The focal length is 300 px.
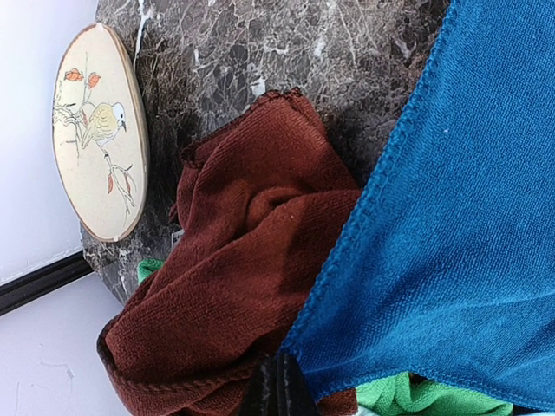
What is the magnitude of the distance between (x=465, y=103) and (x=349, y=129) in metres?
0.056

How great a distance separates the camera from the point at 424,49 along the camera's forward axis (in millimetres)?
103

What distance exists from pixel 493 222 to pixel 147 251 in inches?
10.41

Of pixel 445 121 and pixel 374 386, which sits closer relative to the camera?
pixel 445 121

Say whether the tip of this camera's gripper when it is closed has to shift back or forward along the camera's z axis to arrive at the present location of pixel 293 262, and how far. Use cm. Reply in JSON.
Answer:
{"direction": "forward", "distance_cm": 2.8}

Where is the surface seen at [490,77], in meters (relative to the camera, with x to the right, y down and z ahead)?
(0.080, -0.048, 0.080)

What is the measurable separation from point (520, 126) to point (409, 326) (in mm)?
88

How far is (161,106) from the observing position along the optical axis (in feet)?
0.648

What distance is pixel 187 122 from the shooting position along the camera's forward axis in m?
0.188

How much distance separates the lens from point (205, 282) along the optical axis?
0.381 feet

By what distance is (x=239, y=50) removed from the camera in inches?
5.95

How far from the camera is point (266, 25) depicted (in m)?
0.138

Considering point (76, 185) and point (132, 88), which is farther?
point (76, 185)

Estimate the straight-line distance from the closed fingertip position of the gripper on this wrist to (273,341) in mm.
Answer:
21

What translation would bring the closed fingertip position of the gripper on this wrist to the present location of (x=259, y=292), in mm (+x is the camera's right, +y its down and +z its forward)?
(-7, -21, 23)

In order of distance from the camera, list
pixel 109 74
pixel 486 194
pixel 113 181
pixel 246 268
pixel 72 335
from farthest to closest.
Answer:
pixel 72 335
pixel 113 181
pixel 109 74
pixel 246 268
pixel 486 194

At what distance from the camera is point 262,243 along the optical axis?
12.2 cm

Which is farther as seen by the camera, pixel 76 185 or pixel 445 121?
pixel 76 185

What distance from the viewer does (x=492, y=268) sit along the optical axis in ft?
0.282

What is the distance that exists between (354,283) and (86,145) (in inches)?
11.18

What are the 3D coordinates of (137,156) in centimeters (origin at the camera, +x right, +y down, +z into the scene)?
(-9.3, -3.7, 19.3)

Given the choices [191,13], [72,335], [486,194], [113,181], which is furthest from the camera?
[72,335]

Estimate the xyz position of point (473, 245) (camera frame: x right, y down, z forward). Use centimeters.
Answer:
(7.4, 1.3, 9.1)

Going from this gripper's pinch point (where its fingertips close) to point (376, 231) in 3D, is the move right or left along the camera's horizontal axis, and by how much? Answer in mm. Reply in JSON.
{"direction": "right", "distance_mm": 35}

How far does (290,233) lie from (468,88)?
91mm

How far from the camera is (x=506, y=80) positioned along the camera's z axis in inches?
3.03

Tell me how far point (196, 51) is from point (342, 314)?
17.0 cm
